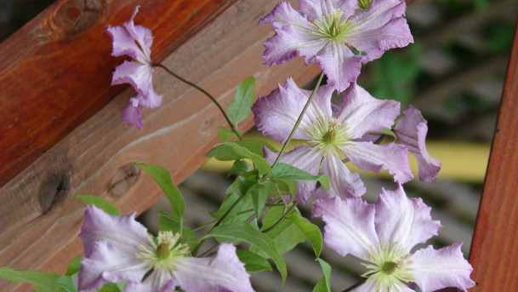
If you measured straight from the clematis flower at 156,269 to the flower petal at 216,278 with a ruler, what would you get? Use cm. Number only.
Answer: 3.0
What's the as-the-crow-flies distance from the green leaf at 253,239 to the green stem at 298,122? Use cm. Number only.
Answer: 6.8
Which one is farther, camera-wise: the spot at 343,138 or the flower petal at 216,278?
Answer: spot at 343,138
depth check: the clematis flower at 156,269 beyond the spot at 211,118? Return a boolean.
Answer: False
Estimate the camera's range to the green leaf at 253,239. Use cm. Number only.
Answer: 44.7
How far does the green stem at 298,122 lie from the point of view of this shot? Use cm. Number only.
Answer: 47.0
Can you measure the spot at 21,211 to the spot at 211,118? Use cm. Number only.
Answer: 14.6
